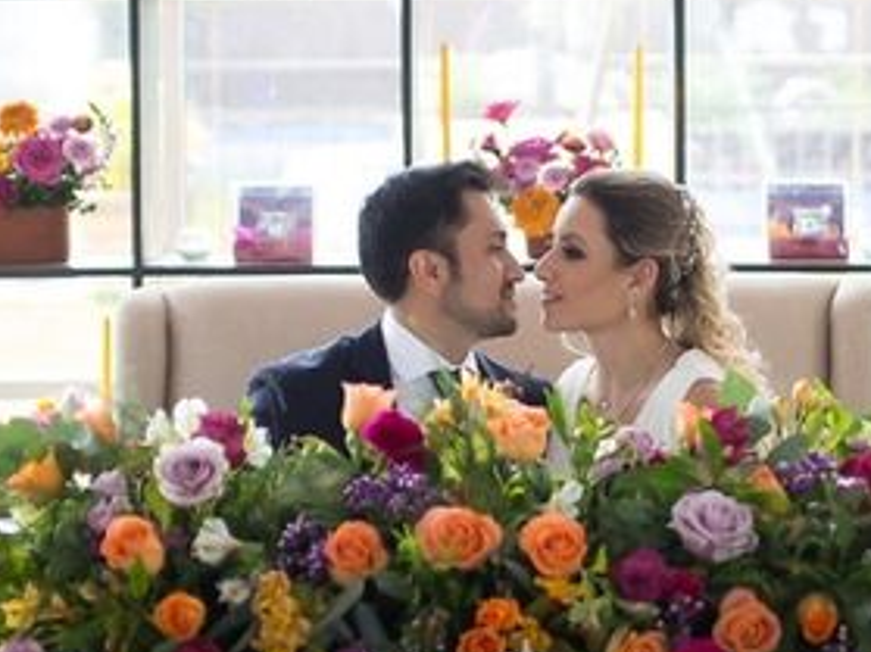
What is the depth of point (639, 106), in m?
4.551
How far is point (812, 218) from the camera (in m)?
4.641
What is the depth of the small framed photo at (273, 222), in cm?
462.1
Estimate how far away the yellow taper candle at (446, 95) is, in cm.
451.2
